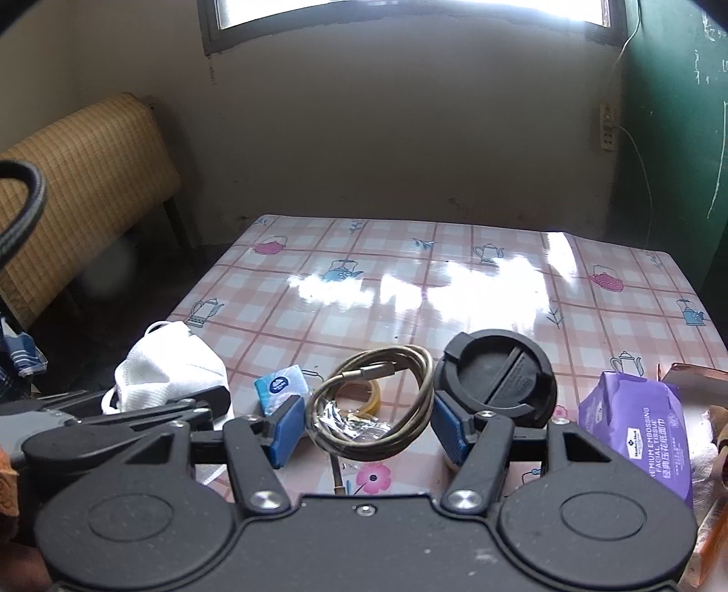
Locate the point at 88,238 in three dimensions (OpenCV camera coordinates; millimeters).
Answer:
(-774, -228, 683)

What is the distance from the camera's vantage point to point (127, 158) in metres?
0.76

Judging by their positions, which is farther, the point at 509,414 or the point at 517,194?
the point at 517,194

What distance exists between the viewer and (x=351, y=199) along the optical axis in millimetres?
1151

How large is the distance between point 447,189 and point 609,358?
2.924 ft

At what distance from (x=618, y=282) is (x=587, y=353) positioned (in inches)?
7.36

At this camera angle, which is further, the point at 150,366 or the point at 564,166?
the point at 564,166

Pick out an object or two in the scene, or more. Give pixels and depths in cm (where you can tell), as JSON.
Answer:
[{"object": "coiled beige cable", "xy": [373, 410]}, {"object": "black round lid", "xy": [496, 378], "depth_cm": 20.0}, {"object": "checked tablecloth", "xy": [410, 283], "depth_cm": 47.2}, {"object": "purple facial tissue pack", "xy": [637, 437], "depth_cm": 18.6}, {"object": "small blue tissue pack", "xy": [280, 387], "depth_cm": 32.8}]

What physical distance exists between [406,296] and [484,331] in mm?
231

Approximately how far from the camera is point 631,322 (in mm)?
367

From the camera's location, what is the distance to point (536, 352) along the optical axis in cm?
20.5

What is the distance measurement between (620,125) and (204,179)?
5.025 ft

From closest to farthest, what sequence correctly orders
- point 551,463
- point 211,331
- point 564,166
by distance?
point 551,463, point 211,331, point 564,166

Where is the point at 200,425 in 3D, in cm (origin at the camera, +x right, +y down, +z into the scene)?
(-7.3, 4.6, 13.1)

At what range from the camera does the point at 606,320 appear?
37.8 centimetres

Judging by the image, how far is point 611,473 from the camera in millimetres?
54

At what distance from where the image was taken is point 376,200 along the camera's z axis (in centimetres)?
114.3

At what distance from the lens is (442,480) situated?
0.877 ft
